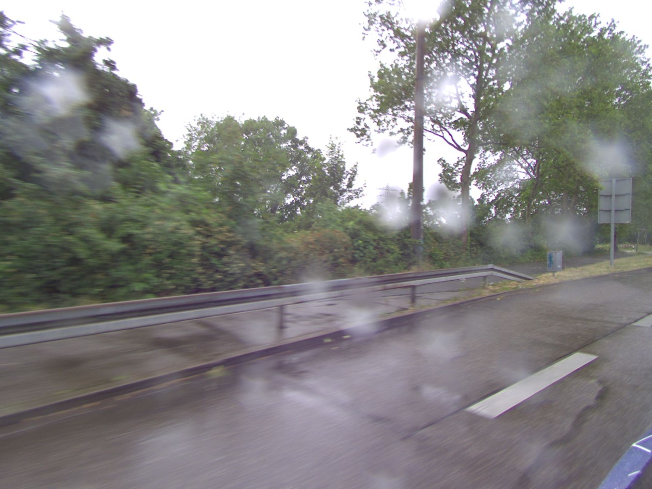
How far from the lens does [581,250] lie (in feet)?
128

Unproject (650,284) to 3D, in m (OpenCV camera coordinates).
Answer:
(11.03, 1.30, 14.69)

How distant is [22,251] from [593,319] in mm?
10112

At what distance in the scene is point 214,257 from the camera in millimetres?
9441

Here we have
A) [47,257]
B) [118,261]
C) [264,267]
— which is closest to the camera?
[47,257]

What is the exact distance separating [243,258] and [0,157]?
5.72 metres

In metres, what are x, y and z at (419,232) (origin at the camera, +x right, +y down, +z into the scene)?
(3.71, -0.45, 16.86)

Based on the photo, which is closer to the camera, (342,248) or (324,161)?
(342,248)

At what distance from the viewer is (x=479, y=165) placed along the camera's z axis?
43.3 m

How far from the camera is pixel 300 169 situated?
182 ft

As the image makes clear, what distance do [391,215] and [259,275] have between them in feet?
30.1

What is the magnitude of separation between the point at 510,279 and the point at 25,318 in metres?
14.0

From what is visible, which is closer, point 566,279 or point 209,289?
point 209,289

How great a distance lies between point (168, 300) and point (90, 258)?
1.69 meters

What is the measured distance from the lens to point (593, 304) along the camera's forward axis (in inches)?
392

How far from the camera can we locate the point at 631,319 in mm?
8045

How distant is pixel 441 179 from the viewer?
69.0 ft

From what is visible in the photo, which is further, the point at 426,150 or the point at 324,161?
the point at 324,161

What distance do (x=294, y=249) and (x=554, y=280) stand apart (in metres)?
9.20

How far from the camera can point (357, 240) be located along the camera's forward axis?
14355mm

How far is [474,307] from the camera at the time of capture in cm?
944

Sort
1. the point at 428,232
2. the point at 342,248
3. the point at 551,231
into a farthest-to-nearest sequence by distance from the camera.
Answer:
the point at 551,231
the point at 428,232
the point at 342,248

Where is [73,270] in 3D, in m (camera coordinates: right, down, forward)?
(-4.47, 0.44, 7.25)
